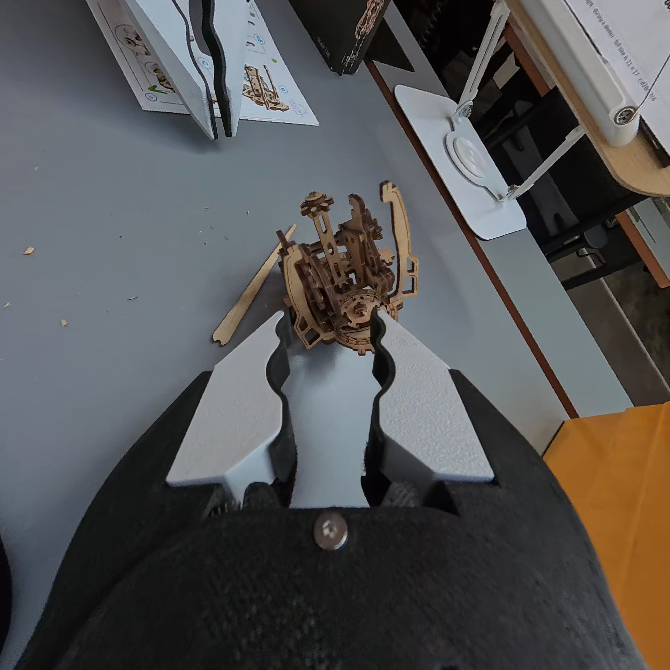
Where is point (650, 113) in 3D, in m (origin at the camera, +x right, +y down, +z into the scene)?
(0.231, -0.163, 0.206)

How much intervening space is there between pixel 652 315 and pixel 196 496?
5.337m

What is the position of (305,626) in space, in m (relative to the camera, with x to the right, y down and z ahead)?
(-0.004, 0.041, 0.040)

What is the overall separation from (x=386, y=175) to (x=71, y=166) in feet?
0.800

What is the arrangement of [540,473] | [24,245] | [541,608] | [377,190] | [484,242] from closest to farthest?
[541,608] → [540,473] → [24,245] → [377,190] → [484,242]

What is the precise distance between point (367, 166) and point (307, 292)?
0.196 metres

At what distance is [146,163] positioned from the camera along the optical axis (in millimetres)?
165

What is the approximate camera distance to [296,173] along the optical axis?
22.2 cm

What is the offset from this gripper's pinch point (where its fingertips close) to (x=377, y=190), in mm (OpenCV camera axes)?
(42, -124, 114)

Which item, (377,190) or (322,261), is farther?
(377,190)

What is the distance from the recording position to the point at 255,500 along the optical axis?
58 mm

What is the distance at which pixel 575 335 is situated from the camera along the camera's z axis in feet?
1.246

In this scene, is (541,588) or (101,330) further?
(101,330)

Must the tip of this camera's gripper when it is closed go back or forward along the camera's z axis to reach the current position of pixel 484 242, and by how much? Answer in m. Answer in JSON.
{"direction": "forward", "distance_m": 0.185}

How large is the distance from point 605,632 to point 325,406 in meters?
0.137

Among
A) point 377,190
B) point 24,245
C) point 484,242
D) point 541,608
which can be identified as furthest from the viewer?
point 484,242

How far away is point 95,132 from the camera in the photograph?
0.511 ft

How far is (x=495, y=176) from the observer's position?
406 mm

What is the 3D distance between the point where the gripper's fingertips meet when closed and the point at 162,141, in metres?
0.151

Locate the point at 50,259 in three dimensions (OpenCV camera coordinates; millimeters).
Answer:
(-130, -35, 128)

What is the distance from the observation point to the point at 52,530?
103 mm

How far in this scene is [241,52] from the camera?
0.542ft

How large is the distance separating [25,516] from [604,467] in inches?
12.82

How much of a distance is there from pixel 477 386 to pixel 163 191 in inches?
10.74

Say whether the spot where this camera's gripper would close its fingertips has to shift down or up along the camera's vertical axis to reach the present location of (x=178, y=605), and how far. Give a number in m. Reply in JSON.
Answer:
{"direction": "down", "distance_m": 0.054}

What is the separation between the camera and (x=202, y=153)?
0.186 meters

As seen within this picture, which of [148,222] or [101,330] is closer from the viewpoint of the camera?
[101,330]
